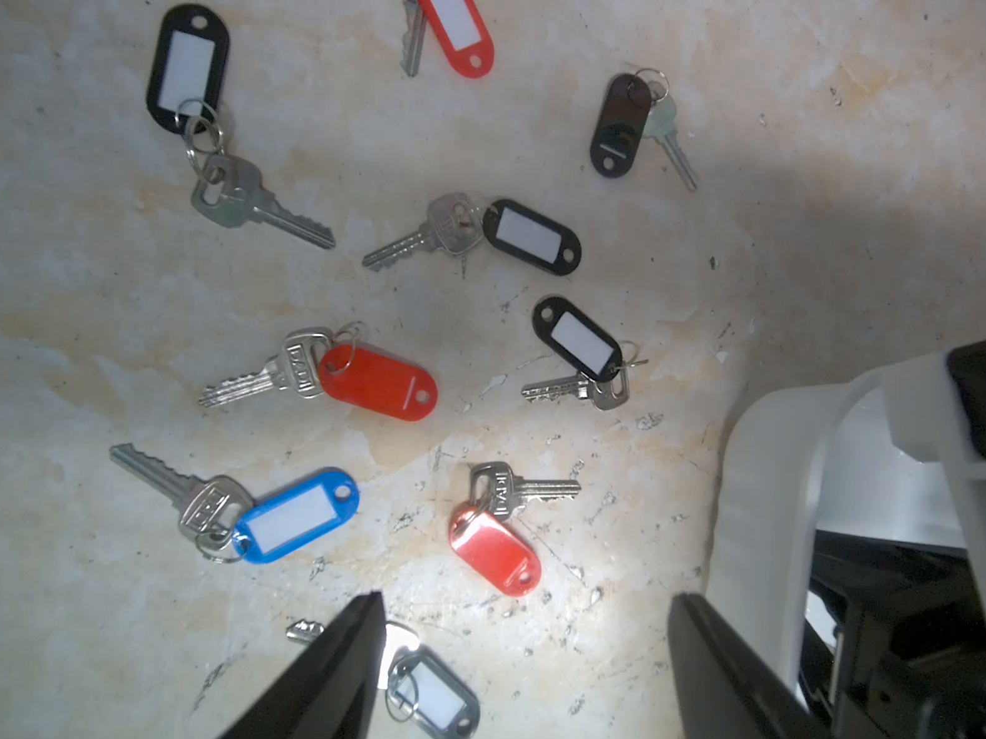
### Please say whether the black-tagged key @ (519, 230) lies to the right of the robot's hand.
no

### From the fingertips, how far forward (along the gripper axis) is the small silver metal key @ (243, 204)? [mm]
The small silver metal key @ (243, 204) is 116 mm ahead.

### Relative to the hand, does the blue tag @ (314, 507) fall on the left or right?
Should be left.

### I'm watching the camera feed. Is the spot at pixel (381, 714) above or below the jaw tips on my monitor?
In the camera image, the spot at pixel (381, 714) is below the jaw tips.

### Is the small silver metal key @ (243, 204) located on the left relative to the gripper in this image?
yes

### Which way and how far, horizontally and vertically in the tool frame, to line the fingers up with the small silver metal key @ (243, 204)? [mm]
The in-plane displacement from the gripper axis to the small silver metal key @ (243, 204) amounts to 119 mm left and 69 mm up.

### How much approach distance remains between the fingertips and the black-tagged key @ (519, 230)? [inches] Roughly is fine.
About 5 in.

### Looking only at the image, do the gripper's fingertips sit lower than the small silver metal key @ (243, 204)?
Yes.

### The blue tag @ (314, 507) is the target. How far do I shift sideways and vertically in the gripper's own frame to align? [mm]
The alignment correction needed for the blue tag @ (314, 507) in the gripper's own frame is 92 mm left and 34 mm down.

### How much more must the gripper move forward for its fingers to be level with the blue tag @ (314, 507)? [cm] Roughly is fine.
Estimated 7 cm.

